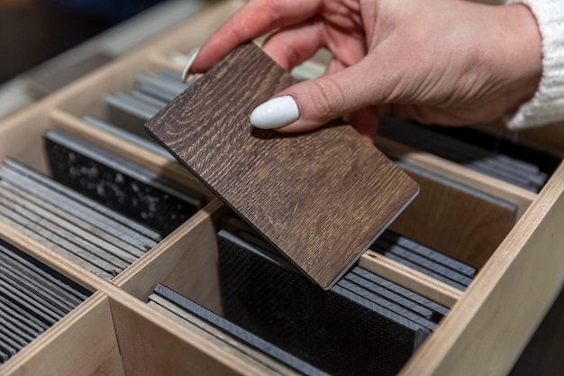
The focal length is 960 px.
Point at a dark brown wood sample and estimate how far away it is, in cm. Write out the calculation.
Position in the image: (284, 168)
Edge pixels: (184, 92), (376, 235)
Apparent span = sqrt((376 - 184)**2 + (235 - 92)**2) = 239 px
Physical span ~ 10.0 cm
Distance from the camera = focal length * physical span / apparent span = 960 * 10.0 / 239 = 40.2 cm
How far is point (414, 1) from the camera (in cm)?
43.8
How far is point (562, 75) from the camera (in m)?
0.451
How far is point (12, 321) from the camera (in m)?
0.394
